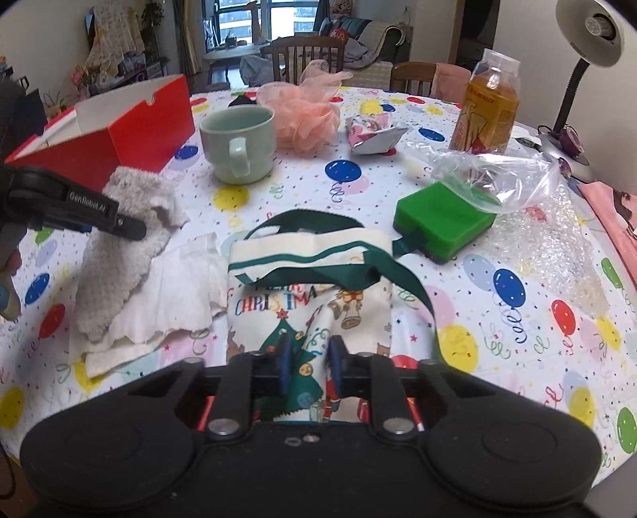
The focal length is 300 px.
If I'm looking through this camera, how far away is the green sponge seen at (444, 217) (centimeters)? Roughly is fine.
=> 24
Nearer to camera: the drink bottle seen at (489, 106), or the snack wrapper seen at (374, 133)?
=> drink bottle
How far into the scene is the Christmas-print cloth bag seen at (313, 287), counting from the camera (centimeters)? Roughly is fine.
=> 18
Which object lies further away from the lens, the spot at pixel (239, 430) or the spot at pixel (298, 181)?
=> spot at pixel (298, 181)
